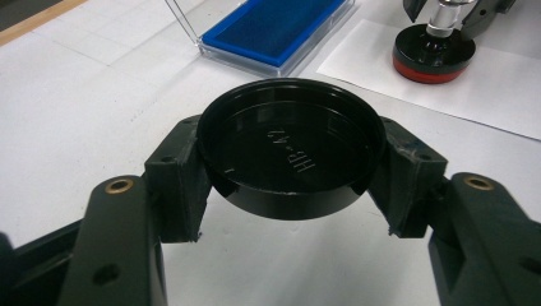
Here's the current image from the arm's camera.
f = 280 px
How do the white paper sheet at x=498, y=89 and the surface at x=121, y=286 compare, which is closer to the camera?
The nearer one is the surface at x=121, y=286.
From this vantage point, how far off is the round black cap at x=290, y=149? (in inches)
Maybe 3.7 inches.
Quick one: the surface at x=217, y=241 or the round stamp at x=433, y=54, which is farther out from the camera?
the round stamp at x=433, y=54
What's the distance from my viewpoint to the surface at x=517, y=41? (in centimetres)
It's roughly 21.7 centimetres from the lens.
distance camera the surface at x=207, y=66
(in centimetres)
24.1 centimetres.
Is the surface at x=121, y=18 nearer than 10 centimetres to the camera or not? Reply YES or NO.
NO
